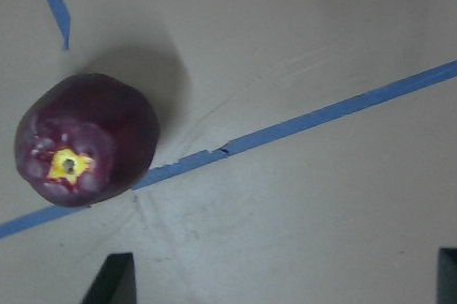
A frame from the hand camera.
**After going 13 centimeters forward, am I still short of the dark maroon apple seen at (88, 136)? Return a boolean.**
false

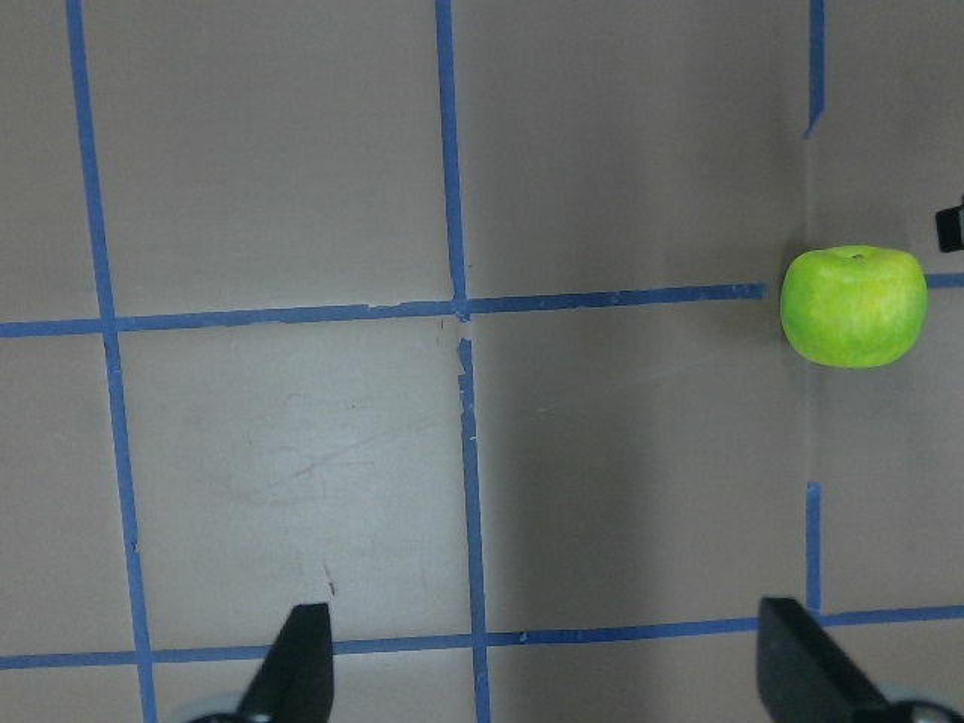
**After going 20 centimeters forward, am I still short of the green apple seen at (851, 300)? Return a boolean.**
true

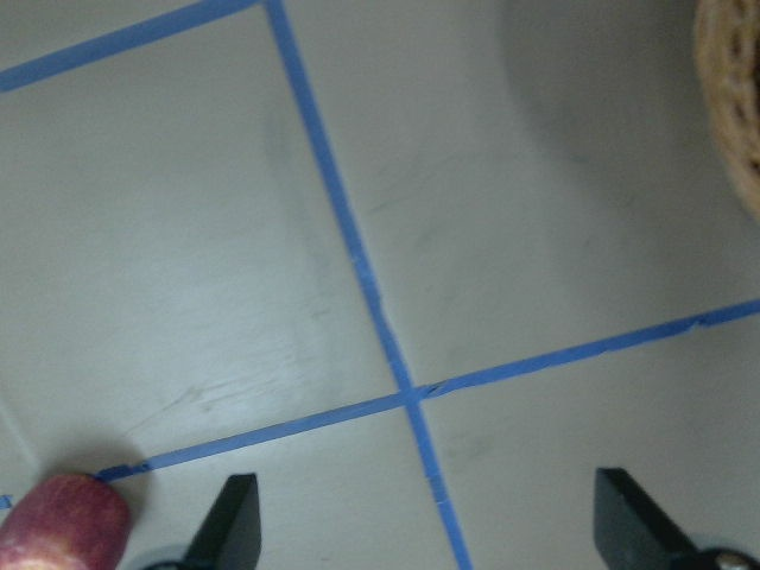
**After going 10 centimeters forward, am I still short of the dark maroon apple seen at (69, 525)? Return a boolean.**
true

